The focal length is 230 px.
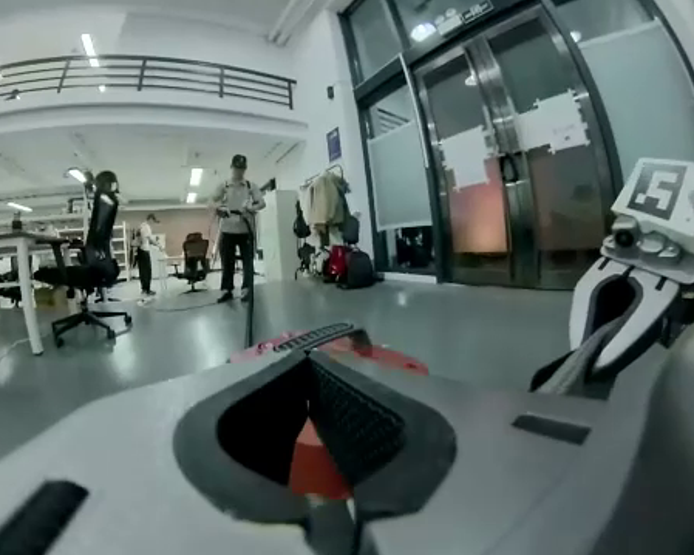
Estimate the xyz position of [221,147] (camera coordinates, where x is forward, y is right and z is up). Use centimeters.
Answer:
(367.6, -241.2, 252.3)

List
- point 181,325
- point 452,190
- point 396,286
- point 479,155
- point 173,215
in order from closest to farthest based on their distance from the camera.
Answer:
point 181,325 < point 479,155 < point 452,190 < point 396,286 < point 173,215

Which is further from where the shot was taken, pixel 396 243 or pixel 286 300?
pixel 396 243

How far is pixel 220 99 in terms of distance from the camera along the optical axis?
2.466 meters

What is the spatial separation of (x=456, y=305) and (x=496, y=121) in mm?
1705

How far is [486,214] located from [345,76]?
2785 mm

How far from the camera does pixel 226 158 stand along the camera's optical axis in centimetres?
424.2

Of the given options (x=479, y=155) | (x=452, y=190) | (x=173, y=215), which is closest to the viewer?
(x=479, y=155)

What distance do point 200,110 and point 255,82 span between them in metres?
1.330

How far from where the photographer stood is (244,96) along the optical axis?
296.2cm

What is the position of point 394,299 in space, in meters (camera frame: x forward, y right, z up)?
(2.169, 0.437, -0.200)

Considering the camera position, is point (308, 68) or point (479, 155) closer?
point (479, 155)

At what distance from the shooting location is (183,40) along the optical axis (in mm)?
2076

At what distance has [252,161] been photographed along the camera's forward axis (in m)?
4.651

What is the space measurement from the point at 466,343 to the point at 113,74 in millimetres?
5103

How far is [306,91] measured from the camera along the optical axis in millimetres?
3260

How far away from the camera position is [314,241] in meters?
3.638

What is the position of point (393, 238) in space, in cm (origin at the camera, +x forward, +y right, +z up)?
(310.9, 62.6, 50.6)

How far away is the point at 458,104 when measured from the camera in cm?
194.2

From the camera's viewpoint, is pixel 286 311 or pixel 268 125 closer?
pixel 286 311

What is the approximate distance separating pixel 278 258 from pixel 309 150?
6.463 feet

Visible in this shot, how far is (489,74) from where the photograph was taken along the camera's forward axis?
161.5 cm

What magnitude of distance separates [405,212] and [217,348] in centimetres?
248.9
